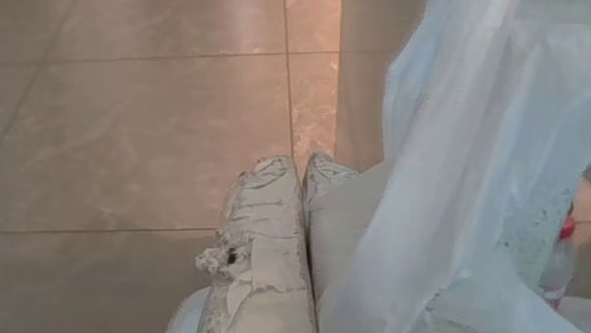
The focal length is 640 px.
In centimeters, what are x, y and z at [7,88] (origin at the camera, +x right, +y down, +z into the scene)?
(-67.6, -18.3, 146.2)

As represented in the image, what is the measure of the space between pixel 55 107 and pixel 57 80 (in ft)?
0.398

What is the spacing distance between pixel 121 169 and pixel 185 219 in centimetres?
20.4

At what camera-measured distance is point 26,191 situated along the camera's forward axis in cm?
117.4

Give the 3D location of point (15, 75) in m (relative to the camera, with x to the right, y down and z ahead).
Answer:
(-0.678, -0.219, 1.511)

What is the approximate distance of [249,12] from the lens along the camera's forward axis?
1.763m

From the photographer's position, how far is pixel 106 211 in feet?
3.708

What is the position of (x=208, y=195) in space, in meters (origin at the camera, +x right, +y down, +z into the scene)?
(-0.164, 0.054, 1.167)

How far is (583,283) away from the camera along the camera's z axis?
1035 millimetres

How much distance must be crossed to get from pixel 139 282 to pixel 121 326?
0.301 ft

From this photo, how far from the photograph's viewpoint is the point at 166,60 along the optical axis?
155.9cm

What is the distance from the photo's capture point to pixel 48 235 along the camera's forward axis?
3.549ft

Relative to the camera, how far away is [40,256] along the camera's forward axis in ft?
3.417

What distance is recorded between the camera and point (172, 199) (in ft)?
3.795

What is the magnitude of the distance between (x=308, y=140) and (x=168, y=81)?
1.297 ft

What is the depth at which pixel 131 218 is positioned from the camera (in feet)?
3.663
